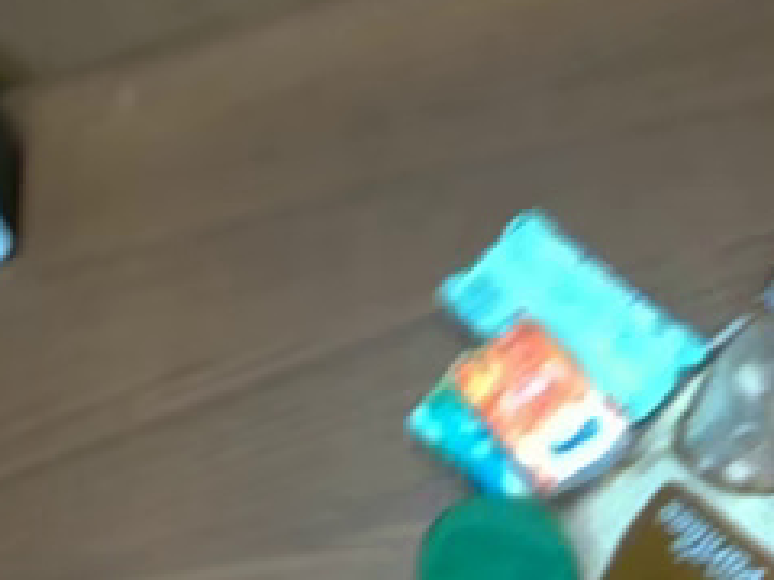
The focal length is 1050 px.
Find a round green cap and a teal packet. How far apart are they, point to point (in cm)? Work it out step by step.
Round green cap: at (498, 575), depth: about 42.4 cm
Teal packet: at (533, 278), depth: about 54.1 cm
Gap across the image: about 12.7 cm
Depth gap = 54.1 - 42.4 = 11.7 cm
Total distance = sqrt(gap across the image^2 + depth gap^2) = sqrt(12.7^2 + 11.7^2) = 17.3 cm
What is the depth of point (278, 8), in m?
0.726
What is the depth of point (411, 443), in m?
0.549
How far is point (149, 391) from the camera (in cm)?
60.6
